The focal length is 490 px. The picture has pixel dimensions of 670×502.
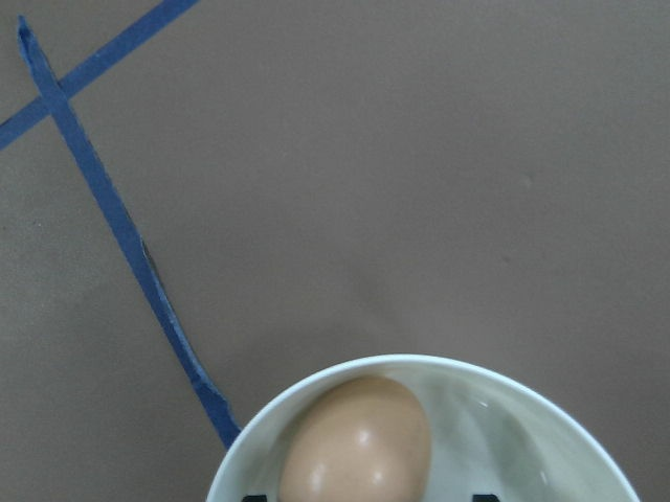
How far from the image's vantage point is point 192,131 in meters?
0.20

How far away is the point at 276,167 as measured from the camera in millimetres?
192

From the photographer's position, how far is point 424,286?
17.9cm

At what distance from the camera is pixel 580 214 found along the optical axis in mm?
170

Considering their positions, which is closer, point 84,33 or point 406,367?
point 406,367

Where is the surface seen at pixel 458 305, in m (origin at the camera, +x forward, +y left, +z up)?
(0.176, -0.044, -0.019)

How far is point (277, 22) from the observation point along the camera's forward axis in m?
0.20

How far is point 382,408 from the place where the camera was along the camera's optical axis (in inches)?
5.88

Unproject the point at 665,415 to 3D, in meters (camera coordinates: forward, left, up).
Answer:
(0.162, -0.110, -0.054)

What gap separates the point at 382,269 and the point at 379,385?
44 mm

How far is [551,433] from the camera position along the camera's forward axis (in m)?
0.16

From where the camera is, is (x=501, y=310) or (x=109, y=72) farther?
(x=109, y=72)

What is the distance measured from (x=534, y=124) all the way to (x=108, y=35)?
179 millimetres

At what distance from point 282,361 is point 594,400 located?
0.11m

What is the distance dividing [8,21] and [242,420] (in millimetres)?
206

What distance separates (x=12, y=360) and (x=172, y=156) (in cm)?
11.4

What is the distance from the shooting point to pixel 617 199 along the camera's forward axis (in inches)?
6.61

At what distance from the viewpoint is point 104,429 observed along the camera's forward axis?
0.659ft

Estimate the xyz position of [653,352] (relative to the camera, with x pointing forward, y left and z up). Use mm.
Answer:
(163, -107, -33)

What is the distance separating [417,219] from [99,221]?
0.433 ft
